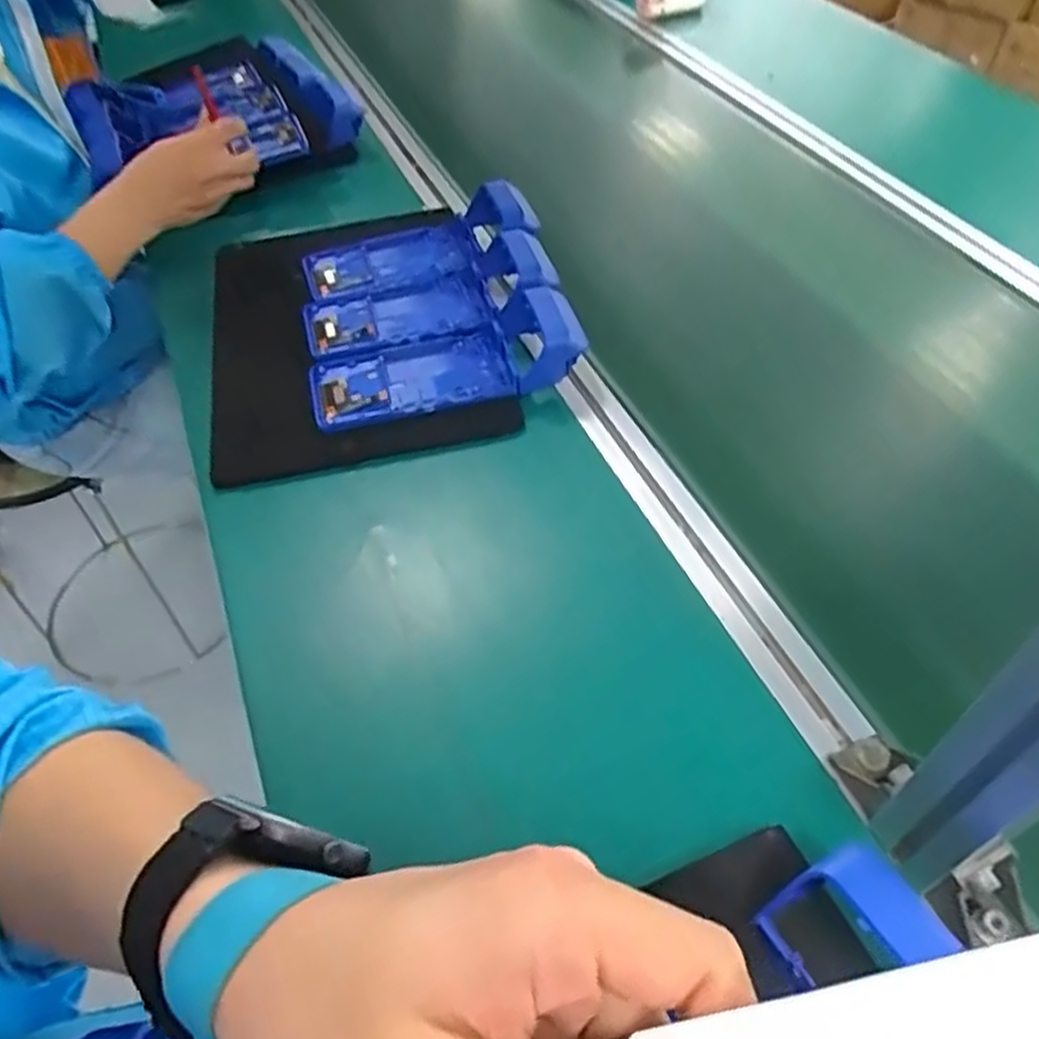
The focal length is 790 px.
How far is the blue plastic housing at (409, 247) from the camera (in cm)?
77.5
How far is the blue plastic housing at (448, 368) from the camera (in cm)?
66.0
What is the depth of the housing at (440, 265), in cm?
71.6
